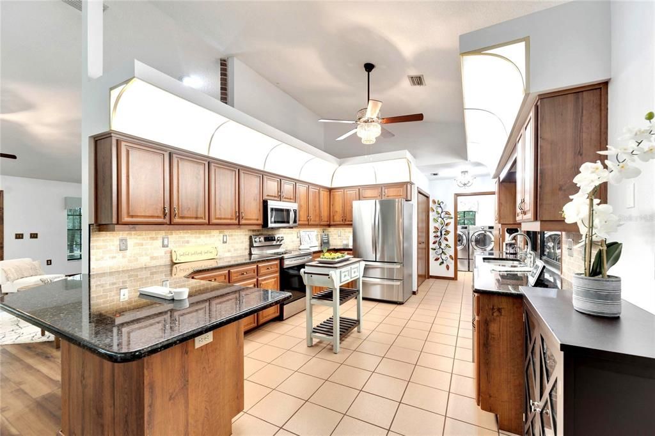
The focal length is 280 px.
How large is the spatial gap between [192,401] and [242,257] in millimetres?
2568

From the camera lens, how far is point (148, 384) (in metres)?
1.24

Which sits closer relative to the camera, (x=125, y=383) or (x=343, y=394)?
(x=125, y=383)

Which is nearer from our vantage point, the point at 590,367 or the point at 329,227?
the point at 590,367

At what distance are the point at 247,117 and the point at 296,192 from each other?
68.2 inches

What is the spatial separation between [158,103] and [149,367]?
2582 millimetres

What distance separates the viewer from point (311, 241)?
18.7 ft

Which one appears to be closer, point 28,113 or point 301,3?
point 301,3

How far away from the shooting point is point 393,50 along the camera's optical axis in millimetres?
3268

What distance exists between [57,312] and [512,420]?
2.79 meters

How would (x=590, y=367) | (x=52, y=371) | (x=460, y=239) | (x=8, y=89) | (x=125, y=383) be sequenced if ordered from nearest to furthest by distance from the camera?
1. (x=590, y=367)
2. (x=125, y=383)
3. (x=52, y=371)
4. (x=8, y=89)
5. (x=460, y=239)

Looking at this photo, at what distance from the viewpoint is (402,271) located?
16.2 ft

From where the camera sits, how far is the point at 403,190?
5.18 meters

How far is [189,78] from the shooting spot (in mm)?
4129

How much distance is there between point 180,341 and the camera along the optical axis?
112cm

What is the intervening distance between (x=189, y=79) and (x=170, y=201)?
2.20 m

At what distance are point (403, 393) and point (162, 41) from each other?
460 cm

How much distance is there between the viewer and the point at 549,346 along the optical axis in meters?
1.16

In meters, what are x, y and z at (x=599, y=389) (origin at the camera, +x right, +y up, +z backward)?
(0.91, -0.58, -0.94)

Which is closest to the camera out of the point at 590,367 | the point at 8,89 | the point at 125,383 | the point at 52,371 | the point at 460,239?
the point at 590,367

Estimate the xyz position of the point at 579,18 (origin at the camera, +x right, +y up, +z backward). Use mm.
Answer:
(1501, 1185, -1663)

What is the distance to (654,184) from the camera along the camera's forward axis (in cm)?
126

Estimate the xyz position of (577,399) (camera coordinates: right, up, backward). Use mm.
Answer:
(845, -613, -945)
